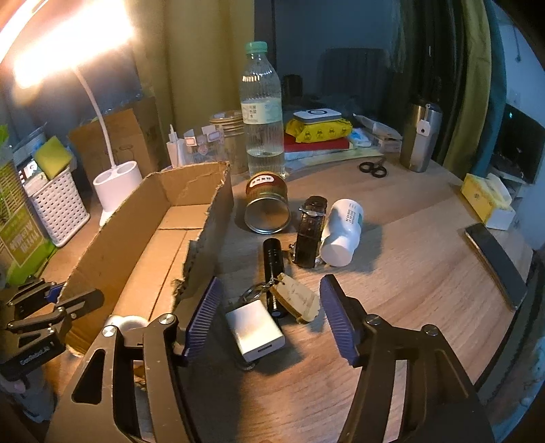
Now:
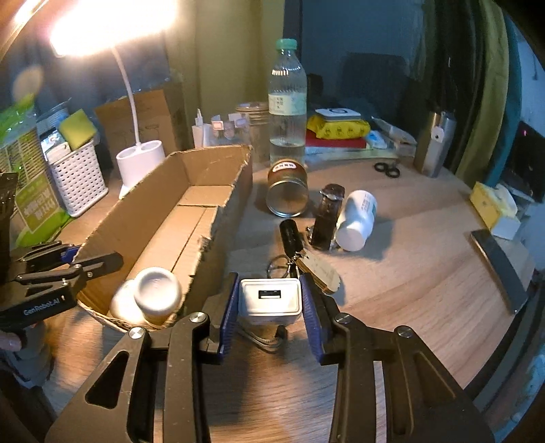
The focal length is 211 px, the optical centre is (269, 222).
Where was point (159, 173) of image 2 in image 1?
[136, 198]
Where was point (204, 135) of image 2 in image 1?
[179, 151]
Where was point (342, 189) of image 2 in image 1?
[324, 202]
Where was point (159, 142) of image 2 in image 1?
[134, 163]
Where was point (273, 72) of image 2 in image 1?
[244, 78]
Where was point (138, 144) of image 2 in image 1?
[113, 167]
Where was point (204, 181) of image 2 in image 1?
[184, 200]
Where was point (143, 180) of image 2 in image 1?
[119, 209]
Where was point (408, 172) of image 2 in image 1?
[395, 170]
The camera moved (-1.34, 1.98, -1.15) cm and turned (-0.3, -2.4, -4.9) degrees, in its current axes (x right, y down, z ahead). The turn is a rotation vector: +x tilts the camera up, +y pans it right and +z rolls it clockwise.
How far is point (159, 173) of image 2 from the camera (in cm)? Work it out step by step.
In image 1: (136, 198)
Lens distortion: too large to triangulate
Estimated depth ≈ 25.7 cm
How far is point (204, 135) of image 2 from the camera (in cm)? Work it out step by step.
In image 1: (179, 151)
Lens distortion: too large to triangulate
Estimated depth ≈ 33.7 cm
